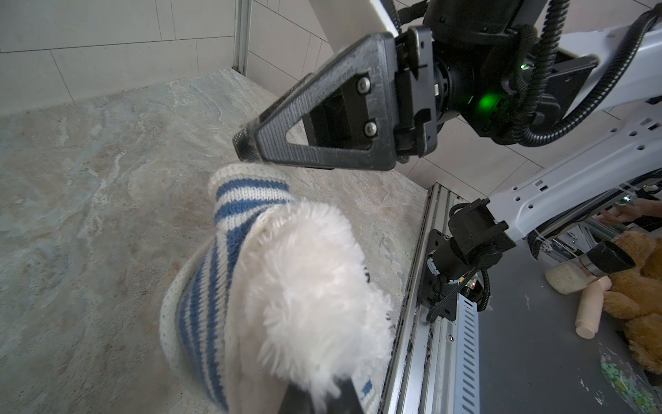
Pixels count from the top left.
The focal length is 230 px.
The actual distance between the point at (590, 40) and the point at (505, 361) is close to four hundred twenty-six millimetres.
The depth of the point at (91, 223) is three hundred twenty-one millimetres.
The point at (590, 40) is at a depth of one hundred ninety-seven millimetres.
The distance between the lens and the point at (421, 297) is four hundred ten millimetres.
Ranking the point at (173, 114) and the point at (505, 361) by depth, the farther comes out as the point at (173, 114).
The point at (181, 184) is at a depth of four hundred seven millimetres.
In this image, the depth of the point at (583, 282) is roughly five hundred eighteen millimetres.
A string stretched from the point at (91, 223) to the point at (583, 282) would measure nine hundred forty-one millimetres.
